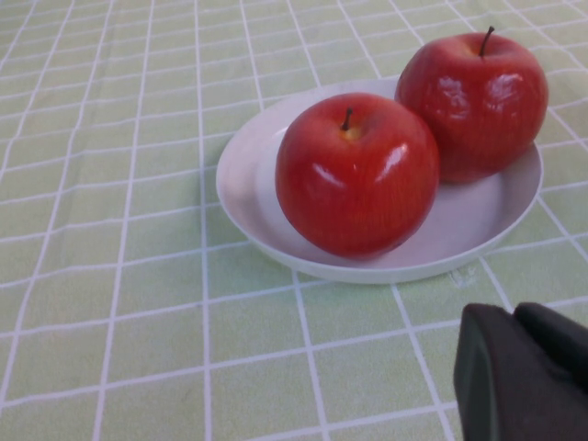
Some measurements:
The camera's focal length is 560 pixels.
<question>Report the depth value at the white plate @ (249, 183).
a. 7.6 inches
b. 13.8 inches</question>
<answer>b</answer>
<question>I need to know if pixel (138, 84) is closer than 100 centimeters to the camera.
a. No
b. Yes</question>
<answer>b</answer>
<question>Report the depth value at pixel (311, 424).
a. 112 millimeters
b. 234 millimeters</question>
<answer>b</answer>
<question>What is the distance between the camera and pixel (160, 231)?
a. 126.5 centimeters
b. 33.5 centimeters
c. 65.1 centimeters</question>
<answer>b</answer>
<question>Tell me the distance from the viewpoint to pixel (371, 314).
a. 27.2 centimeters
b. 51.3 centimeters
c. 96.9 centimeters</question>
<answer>a</answer>
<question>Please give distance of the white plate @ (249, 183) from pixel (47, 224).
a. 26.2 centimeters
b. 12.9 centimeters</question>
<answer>b</answer>
